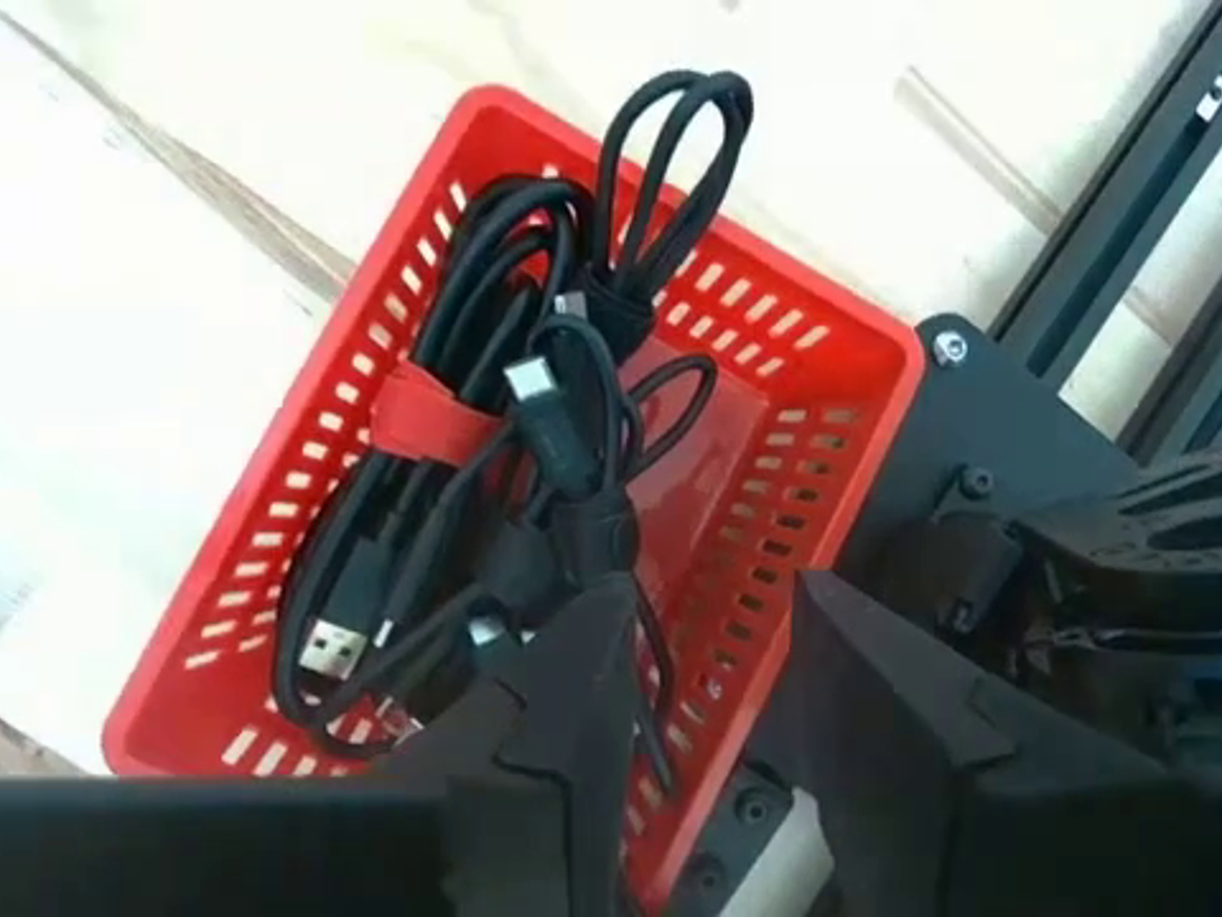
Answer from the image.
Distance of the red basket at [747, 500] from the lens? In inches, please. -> 8.6in from the camera.
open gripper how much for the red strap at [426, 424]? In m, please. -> I'd estimate 0.023m.
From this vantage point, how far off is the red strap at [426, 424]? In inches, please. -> About 6.8in from the camera.
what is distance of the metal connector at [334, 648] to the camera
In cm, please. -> Roughly 17.8cm from the viewpoint.
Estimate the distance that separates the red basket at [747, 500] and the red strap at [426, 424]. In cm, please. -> Somewhere around 8.8cm.
